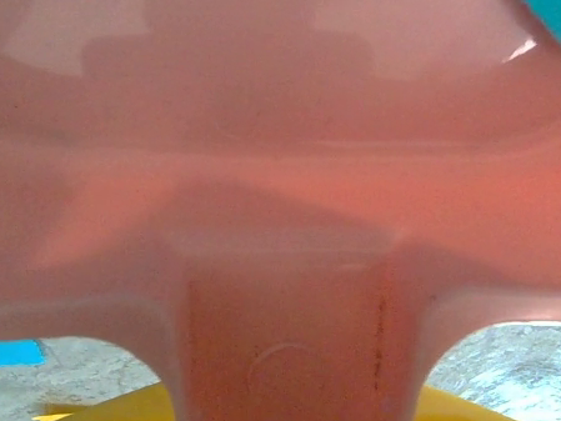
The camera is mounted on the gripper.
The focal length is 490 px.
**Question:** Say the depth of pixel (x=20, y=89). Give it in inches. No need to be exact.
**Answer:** 3

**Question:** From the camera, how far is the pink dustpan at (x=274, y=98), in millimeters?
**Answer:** 75

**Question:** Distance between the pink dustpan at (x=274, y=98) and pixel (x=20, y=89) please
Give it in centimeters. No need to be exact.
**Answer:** 4

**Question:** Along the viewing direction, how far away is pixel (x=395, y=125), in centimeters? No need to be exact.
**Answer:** 8

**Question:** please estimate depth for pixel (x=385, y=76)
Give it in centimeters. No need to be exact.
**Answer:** 7

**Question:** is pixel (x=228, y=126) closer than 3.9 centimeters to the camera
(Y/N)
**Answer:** N.

